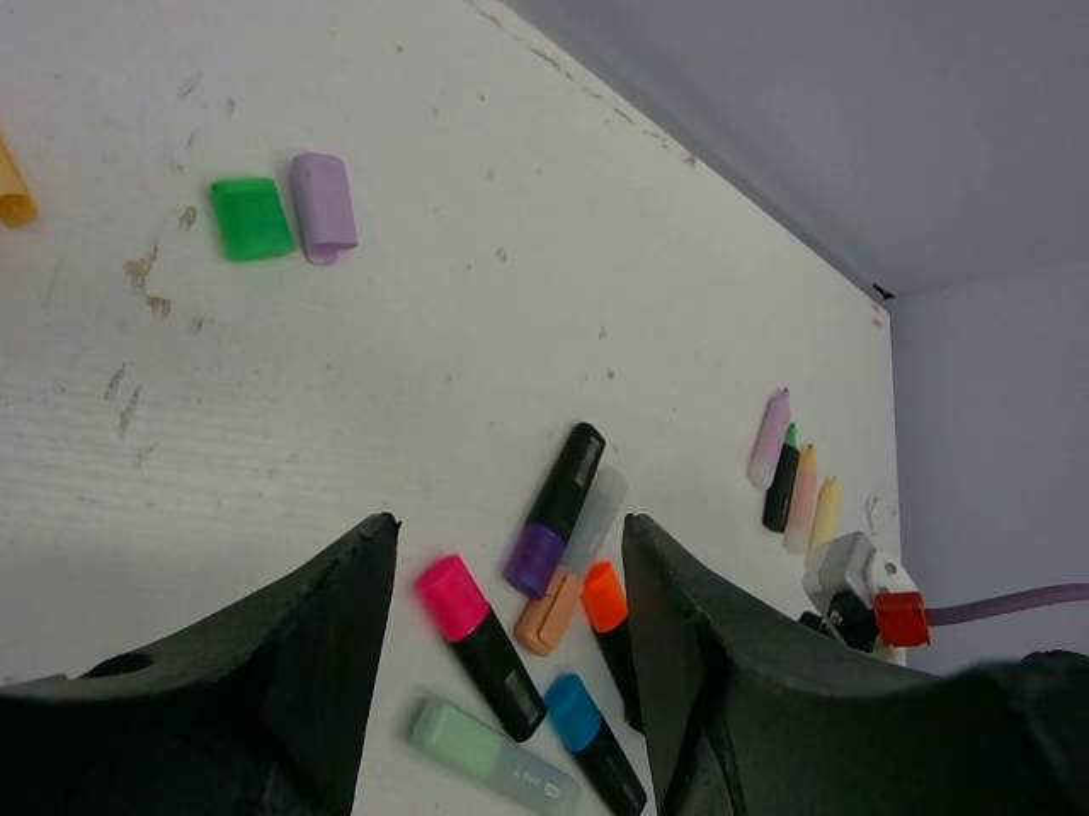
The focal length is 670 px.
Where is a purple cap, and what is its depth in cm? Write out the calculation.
Pixel: (319, 177)
Edges: (314, 153), (333, 260)
Span in pixels = sqrt((333 - 314)^2 + (260 - 153)^2) = 109 px
Real span: about 4.5 cm
Distance = focal length * real span / span in pixels = 670 * 4.5 / 109 = 27.7 cm
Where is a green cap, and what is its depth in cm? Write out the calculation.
Pixel: (247, 204)
Edges: (241, 179), (263, 259)
Span in pixels = sqrt((263 - 241)^2 + (259 - 179)^2) = 83 px
Real span: about 3.2 cm
Distance = focal length * real span / span in pixels = 670 * 3.2 / 83 = 25.8 cm
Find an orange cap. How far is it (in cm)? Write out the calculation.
Pixel: (603, 594)
Edges: (592, 568), (615, 627)
Span in pixels = sqrt((615 - 592)^2 + (627 - 568)^2) = 63 px
Real span: about 3.6 cm
Distance = focal length * real span / span in pixels = 670 * 3.6 / 63 = 38.3 cm
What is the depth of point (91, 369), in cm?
22.9
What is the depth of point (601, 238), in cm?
43.9
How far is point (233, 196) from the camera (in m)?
0.26
